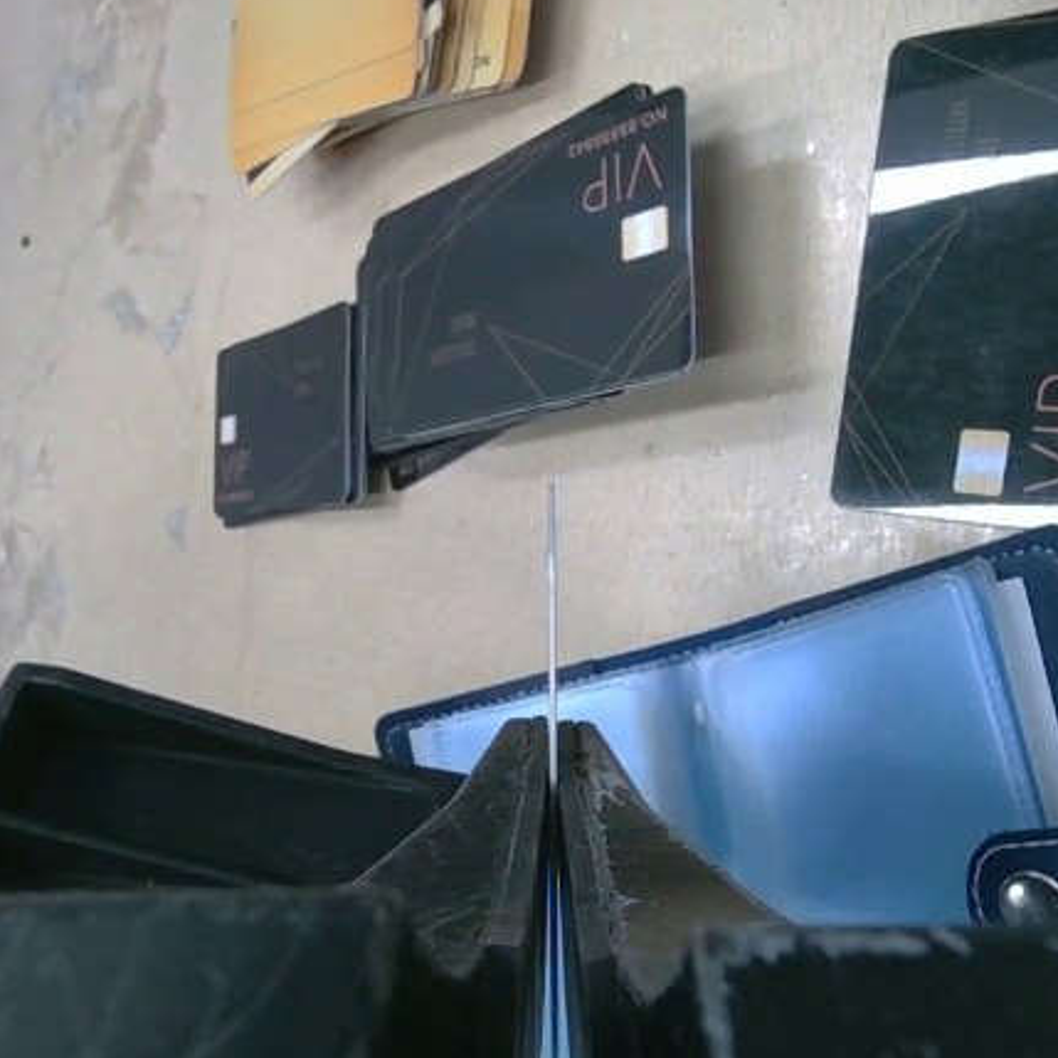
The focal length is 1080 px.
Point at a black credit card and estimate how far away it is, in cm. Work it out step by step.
Position in the image: (292, 459)
Edge pixels: (278, 328), (292, 510)
Span in pixels = √((292 − 278)² + (510 − 328)²) = 183 px
Physical span ≈ 5.5 cm
Depth = focal length × physical span / span in pixels = 1080 × 5.5 / 183 = 32.5 cm
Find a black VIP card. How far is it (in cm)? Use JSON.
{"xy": [1039, 134], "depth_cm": 17.6}
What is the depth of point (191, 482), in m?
0.367
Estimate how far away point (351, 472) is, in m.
0.287
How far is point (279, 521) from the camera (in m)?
0.329
